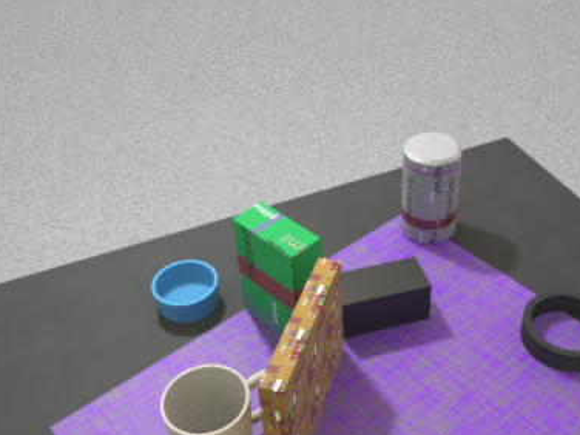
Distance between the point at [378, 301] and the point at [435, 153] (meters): 0.183 metres
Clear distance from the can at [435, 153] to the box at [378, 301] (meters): 0.074 metres
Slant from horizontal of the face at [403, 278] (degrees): 0 degrees
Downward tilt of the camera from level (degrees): 38 degrees
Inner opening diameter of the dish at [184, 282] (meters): 0.064 metres
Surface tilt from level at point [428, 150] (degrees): 0 degrees
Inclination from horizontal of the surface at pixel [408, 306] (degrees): 90 degrees
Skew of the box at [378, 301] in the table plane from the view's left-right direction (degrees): 13 degrees
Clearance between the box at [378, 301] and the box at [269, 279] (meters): 0.013 metres
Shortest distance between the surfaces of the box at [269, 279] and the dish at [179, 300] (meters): 0.028 metres
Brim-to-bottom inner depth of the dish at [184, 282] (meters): 0.024 metres
